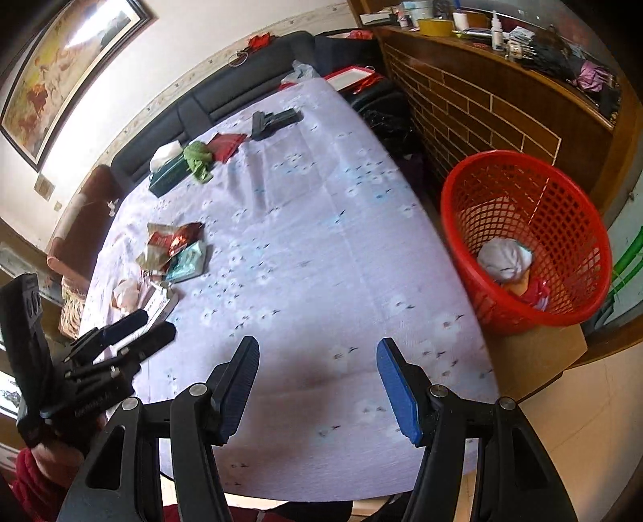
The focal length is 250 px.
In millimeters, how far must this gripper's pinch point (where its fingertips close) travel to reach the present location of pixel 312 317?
115

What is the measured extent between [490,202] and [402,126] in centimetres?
81.2

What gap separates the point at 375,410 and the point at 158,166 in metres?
0.718

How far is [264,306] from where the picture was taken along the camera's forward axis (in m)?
0.271

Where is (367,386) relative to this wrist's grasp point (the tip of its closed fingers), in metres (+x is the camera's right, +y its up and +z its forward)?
(0.042, -0.058, 0.064)

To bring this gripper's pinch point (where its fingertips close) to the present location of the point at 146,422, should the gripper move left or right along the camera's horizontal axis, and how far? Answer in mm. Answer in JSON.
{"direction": "left", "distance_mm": 54}

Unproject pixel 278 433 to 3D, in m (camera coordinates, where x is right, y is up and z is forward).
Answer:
(-0.037, -0.149, 0.199)

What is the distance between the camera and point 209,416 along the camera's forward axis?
0.062 metres

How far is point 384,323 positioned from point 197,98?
169.0 centimetres

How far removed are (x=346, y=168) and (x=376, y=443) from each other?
326mm

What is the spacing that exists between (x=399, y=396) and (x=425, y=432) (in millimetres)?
24

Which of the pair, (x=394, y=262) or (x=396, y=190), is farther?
(x=396, y=190)

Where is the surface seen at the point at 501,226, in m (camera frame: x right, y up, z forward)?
(0.265, 0.072, 0.277)

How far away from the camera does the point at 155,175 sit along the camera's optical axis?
520mm

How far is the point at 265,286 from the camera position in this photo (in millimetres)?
283

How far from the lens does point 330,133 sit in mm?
373

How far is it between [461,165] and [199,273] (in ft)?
1.199

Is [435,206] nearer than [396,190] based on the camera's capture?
No

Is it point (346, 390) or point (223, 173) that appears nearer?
point (346, 390)

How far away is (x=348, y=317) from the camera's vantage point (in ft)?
0.752

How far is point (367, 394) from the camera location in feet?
0.624

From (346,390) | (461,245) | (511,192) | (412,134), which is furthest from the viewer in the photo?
(412,134)

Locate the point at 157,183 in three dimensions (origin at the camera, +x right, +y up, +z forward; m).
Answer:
(-0.415, 0.243, 0.510)

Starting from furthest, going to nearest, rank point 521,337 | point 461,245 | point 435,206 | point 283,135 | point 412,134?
point 435,206 → point 412,134 → point 283,135 → point 521,337 → point 461,245

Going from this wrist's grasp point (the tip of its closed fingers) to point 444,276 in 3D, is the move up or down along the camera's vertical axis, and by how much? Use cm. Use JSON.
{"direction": "up", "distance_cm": 3.6}

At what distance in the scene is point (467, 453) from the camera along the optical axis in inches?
5.30

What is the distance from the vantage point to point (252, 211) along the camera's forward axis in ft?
1.159
